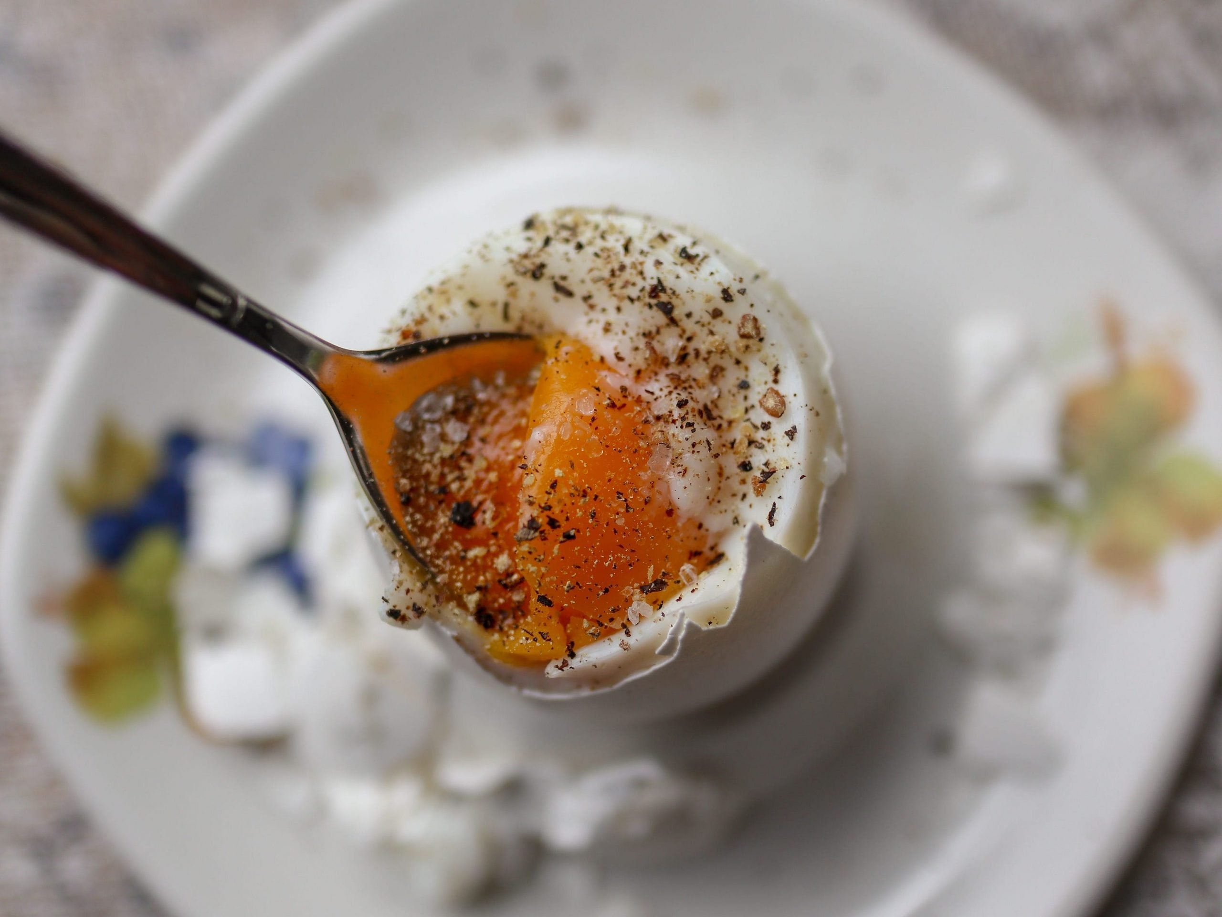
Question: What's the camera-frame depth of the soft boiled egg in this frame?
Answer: 13.0 cm

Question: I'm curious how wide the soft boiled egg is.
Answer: 4.5 cm

